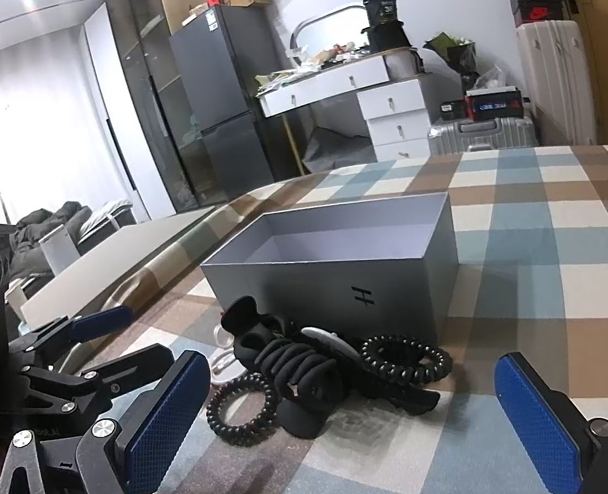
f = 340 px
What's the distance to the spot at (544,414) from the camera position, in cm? 6.4 centimetres.
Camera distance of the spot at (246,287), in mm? 240 millimetres.
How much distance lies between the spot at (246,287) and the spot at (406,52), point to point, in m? 1.656 metres.
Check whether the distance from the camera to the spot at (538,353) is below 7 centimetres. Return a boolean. False
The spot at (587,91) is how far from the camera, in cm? 97.2 centimetres.
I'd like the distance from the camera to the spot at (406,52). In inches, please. 56.9 inches.
